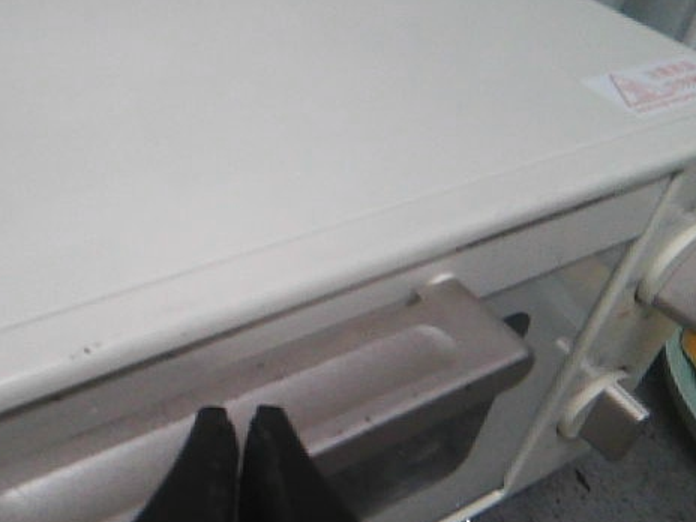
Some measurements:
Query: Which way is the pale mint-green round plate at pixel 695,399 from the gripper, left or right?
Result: right
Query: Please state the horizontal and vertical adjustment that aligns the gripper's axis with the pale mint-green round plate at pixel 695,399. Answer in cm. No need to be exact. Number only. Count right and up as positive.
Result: [24, -14]
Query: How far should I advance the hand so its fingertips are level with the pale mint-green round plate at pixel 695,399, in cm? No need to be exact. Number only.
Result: 23
